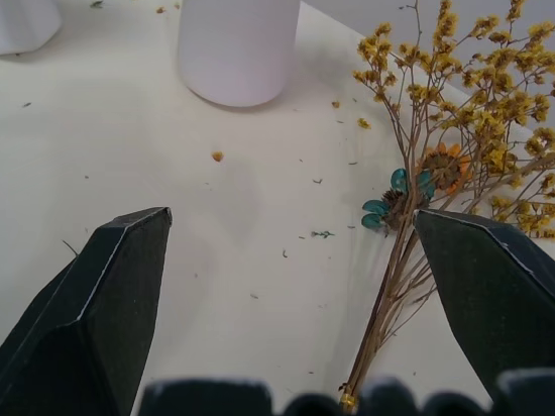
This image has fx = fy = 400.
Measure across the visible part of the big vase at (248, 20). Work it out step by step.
Physical span ≈ 7.3 cm
Endpoints: (180, 12), (295, 27)
Span in pixels = √((295 − 180)² + (27 − 12)²) = 116 px
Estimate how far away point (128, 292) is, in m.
0.074
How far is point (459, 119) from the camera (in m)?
0.266
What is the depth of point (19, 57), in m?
0.274
